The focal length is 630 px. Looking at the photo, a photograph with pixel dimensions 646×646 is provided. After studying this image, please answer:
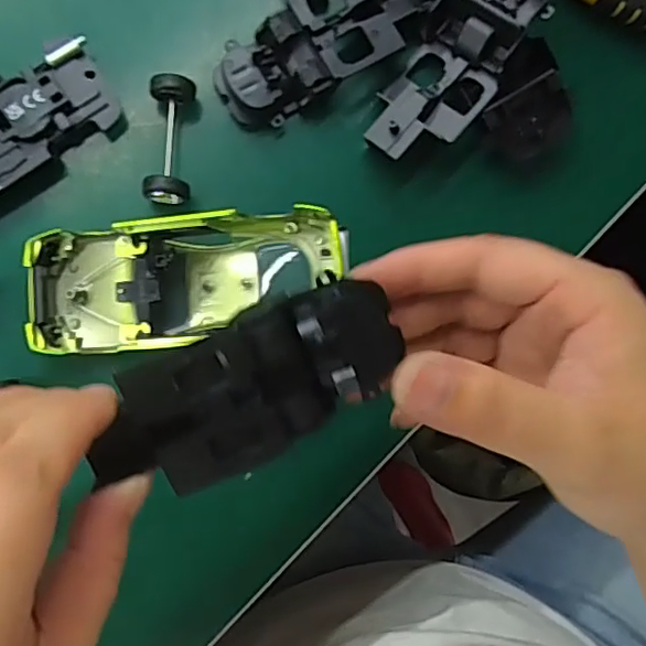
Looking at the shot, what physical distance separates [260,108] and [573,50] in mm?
158

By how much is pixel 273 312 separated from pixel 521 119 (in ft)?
0.584

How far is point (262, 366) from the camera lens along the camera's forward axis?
0.602 feet

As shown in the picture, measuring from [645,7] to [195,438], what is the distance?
28.4 cm

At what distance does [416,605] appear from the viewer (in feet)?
1.270

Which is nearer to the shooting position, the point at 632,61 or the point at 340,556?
the point at 632,61

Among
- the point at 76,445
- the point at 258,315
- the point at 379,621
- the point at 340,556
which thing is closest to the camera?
the point at 76,445

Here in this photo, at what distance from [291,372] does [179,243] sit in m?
0.112

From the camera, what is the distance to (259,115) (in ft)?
0.923

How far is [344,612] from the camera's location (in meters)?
0.397

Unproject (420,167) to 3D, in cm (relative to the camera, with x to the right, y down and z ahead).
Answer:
(4.6, -7.4, 29.4)

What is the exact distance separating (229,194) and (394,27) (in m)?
0.106

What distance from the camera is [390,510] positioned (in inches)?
19.50

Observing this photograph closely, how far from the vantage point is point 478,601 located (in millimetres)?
394

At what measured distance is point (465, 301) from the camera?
211mm

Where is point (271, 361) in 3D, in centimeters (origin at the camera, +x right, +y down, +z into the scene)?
(-1.5, 1.1, 18.5)

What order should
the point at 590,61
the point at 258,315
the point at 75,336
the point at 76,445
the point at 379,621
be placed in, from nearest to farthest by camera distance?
the point at 76,445, the point at 258,315, the point at 75,336, the point at 590,61, the point at 379,621

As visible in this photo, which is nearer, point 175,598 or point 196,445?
point 196,445

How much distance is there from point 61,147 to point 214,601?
0.691ft

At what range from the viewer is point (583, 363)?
0.595 ft

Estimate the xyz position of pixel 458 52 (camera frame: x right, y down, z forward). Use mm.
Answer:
(62, -123, 282)

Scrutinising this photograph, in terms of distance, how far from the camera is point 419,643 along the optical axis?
0.341 meters

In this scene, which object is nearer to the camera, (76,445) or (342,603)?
(76,445)
